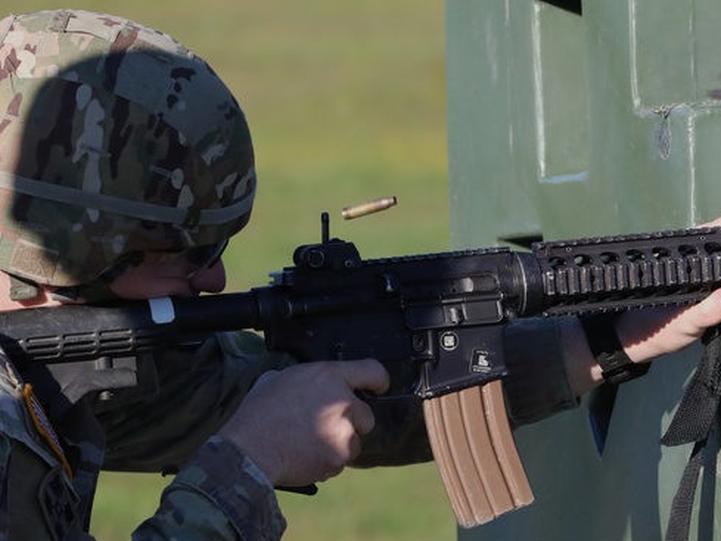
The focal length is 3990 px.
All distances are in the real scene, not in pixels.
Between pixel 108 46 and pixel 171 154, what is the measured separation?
20cm

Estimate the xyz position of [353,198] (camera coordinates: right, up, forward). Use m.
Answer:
(-0.06, 0.60, 32.99)

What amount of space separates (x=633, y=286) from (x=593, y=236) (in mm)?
596

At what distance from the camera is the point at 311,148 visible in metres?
37.5

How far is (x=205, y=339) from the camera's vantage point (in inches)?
286

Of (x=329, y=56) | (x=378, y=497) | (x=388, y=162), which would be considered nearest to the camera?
(x=378, y=497)

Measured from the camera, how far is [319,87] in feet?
136

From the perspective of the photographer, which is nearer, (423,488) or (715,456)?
(715,456)

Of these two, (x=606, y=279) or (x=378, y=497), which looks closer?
(x=606, y=279)

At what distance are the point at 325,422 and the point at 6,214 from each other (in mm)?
612

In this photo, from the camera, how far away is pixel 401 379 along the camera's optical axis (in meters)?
7.03

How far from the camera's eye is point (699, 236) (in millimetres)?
6577

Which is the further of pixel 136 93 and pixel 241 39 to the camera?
pixel 241 39

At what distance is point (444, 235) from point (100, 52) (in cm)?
2218

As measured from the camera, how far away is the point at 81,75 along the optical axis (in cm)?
629

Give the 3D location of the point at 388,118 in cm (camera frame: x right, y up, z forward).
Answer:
(28, 150, 3932)

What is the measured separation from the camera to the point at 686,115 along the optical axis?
21.5 ft

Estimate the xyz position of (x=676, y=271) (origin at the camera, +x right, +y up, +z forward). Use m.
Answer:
(0.52, 0.00, 6.58)

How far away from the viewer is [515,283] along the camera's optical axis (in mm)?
6943

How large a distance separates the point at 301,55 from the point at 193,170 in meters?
37.8

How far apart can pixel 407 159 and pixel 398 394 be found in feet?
95.5

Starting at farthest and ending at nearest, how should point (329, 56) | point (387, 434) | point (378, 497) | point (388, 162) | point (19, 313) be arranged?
point (329, 56) > point (388, 162) > point (378, 497) > point (387, 434) > point (19, 313)

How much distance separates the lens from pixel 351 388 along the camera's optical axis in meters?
6.65
